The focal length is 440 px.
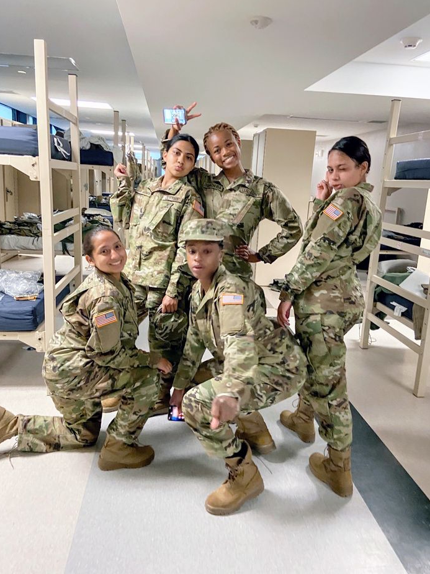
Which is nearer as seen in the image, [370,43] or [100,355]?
[100,355]

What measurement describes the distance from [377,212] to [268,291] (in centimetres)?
365

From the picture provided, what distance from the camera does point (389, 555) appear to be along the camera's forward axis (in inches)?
69.4

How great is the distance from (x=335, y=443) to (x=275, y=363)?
0.48 metres

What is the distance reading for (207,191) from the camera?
8.43 ft

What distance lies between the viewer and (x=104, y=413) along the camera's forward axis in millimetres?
2725

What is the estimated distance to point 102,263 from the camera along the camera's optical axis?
6.97 ft

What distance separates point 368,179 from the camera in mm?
8777

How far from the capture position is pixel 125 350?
2.21m

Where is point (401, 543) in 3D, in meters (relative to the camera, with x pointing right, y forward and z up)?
(0.76, 1.83, -1.05)

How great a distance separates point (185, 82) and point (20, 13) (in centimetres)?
178

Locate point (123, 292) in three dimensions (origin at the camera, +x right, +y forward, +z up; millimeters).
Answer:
(-458, 2209, -29)

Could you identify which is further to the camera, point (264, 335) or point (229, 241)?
point (229, 241)

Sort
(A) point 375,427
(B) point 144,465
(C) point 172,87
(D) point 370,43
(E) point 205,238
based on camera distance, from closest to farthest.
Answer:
(E) point 205,238 → (B) point 144,465 → (A) point 375,427 → (D) point 370,43 → (C) point 172,87

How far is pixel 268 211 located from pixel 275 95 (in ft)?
12.0

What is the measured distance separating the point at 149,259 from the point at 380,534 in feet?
5.75

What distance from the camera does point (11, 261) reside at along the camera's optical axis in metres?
6.91

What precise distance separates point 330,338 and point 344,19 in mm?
2155

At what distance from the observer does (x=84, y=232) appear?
15.8ft

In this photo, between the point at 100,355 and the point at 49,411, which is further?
the point at 49,411

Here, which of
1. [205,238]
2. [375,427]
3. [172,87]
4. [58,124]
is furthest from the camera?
[58,124]

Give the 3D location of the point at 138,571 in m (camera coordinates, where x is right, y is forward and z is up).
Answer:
(-0.28, 1.64, -1.04)

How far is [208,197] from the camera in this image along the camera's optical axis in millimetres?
2559
